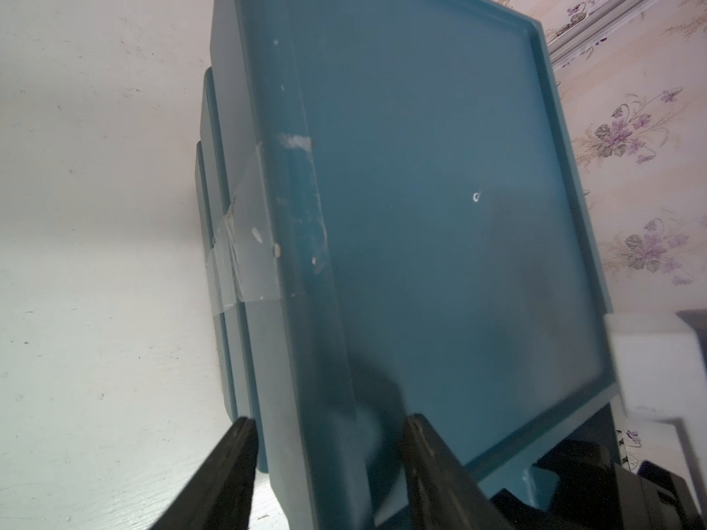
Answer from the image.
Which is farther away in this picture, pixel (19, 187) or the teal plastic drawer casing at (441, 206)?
pixel (19, 187)

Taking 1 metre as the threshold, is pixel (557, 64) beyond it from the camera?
no

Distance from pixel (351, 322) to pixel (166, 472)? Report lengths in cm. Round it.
approx. 25 centimetres

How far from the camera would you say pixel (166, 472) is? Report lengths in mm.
approx. 235 millimetres

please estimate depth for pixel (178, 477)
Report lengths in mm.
approx. 239 millimetres

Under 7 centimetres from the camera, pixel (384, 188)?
no

